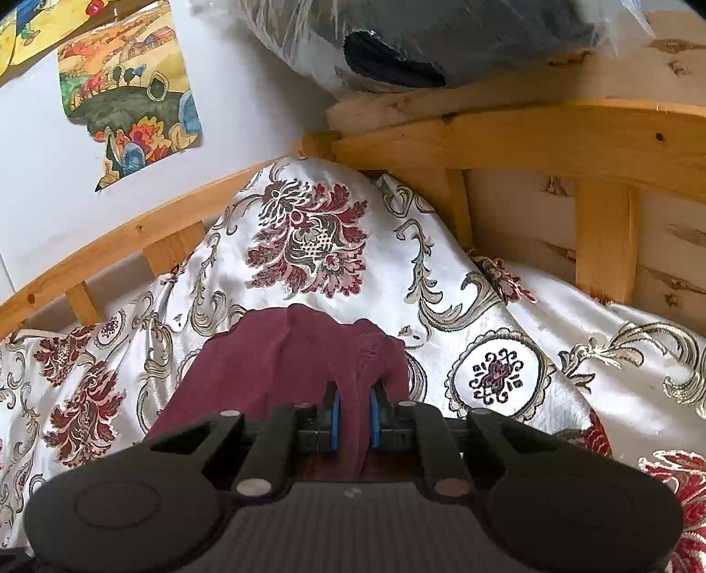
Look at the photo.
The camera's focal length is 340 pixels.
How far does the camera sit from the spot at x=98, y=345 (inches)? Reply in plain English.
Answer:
It's 17.1 inches away.
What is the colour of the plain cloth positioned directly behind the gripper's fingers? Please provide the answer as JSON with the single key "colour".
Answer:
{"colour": "maroon"}
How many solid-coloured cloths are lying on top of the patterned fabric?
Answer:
There is one solid-coloured cloth on the patterned fabric.
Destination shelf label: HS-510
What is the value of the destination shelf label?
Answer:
The destination shelf label is HS-510.
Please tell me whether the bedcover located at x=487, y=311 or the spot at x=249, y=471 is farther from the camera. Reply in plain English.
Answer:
That's the bedcover located at x=487, y=311.
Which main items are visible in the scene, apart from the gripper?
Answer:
The scene contains a patterned fabric cover, a folded or crumpled cloth, a wooden rail frame, colourful artwork on the wall and a plastic-wrapped item.
